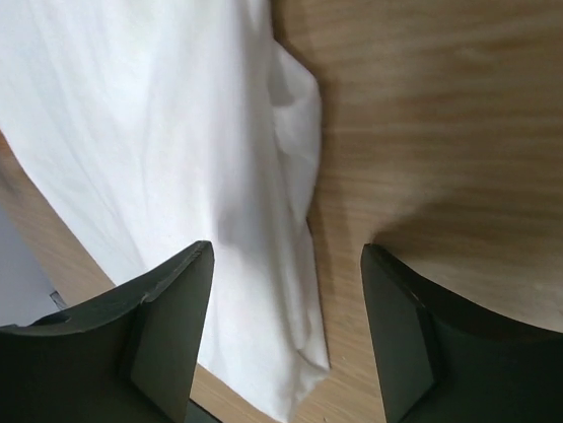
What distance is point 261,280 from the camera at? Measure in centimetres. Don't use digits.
Fifteen centimetres.

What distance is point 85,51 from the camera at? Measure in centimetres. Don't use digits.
Sixteen centimetres.

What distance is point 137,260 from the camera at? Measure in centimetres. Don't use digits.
Twenty-four centimetres.

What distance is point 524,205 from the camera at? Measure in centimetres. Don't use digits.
Ten centimetres.

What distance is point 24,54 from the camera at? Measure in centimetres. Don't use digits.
Nineteen centimetres.

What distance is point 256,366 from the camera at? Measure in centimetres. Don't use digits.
Nineteen centimetres.

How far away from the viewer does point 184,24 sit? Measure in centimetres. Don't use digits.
Twelve centimetres.

